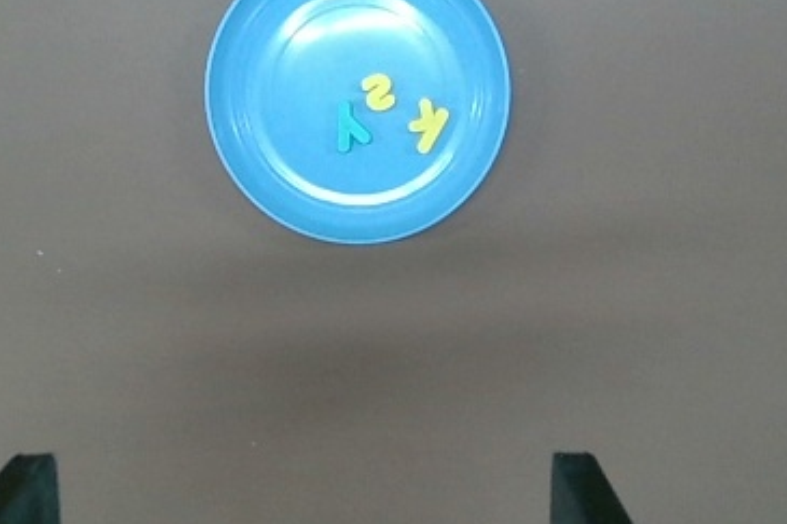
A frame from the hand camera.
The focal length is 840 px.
Q: Up or down in the image to point at the blue plate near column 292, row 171? Answer in a sentence.
A: The gripper should go up.
Q: Does the end effector need a leftward or rightward shift to align with the blue plate? Tell me briefly.
A: Confirmed: left.
Q: If we only count the gripper's forward direction, how far is the blue plate from the fingertips? Tell me briefly.
A: Looks like 402 mm.
